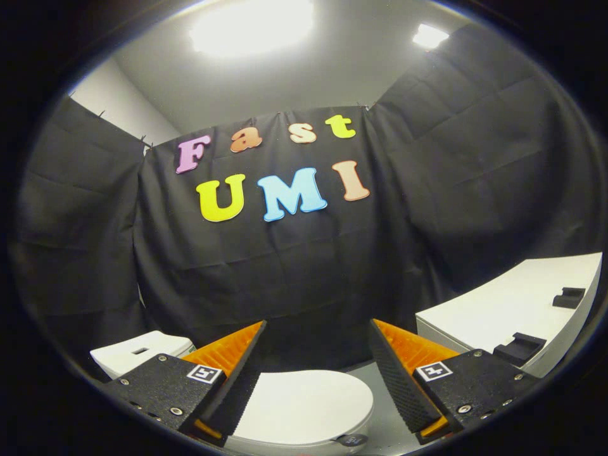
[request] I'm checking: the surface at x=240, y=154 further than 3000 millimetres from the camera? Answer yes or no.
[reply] no
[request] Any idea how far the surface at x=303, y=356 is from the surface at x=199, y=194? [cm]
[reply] 125.4
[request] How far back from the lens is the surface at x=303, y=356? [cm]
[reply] 98.1
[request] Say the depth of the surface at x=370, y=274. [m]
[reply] 1.115
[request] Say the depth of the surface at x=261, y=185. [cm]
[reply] 116.0
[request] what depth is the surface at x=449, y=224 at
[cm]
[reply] 84.2
